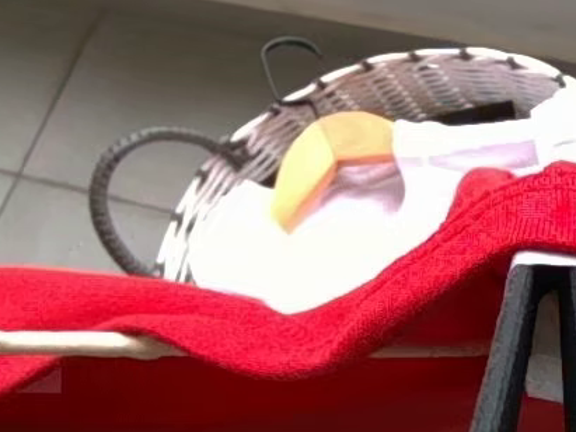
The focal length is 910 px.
Operator: need distance pixel (474, 37) to pixel (174, 59)
[cm] Leave out the unit.
Robot: 44
Operator: Judging from the image, how far is pixel (124, 58) from pixel (238, 181), in cm? Leave out the unit.
Robot: 59
Operator: Work out whether pixel (474, 37) or pixel (124, 58) is the more distant one.
Robot: pixel (124, 58)
Operator: Say whether pixel (238, 181) is located less than 200 centimetres from the camera that shot this. Yes or no?
Robot: Yes
Operator: What's the depth of pixel (174, 59) in this frame, in cm? Leave out the unit.
Robot: 126
Operator: Distance from camera to pixel (42, 185): does it exceed 54 centimetres? Yes or no?
Robot: Yes
Operator: How far does pixel (69, 211) lie from the point of view of this shot, in cm? Leave out the unit.
Robot: 122
